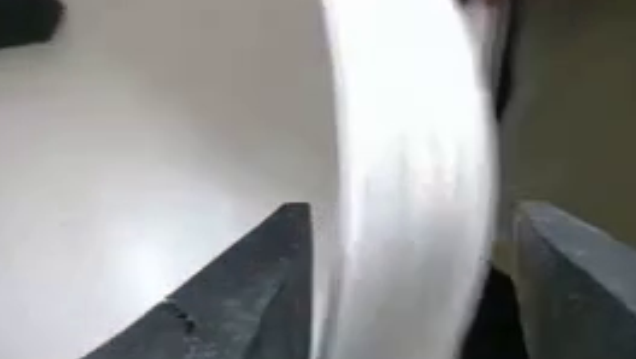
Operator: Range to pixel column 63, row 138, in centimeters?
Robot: About 22.2 centimeters.
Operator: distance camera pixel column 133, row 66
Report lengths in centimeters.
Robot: Depth: 21.3 centimeters.
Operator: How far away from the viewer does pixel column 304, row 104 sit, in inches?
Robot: Roughly 7.3 inches.
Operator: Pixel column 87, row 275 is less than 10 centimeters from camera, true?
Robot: no
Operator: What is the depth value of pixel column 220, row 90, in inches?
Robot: About 8.0 inches.
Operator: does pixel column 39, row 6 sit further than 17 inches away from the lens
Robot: no
